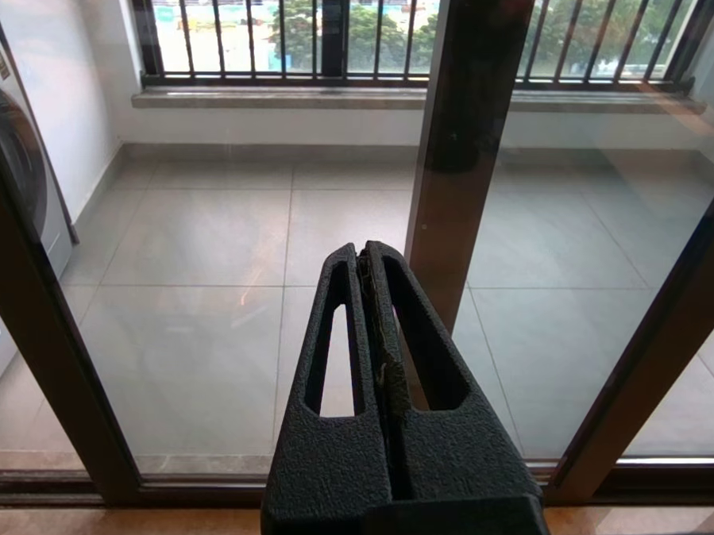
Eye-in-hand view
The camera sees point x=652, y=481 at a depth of 1.005 metres.
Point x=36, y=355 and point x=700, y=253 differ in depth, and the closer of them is point x=700, y=253.
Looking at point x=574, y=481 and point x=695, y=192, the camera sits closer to point x=695, y=192.
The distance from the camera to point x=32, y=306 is 0.632 metres.
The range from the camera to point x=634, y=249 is 0.608 metres.
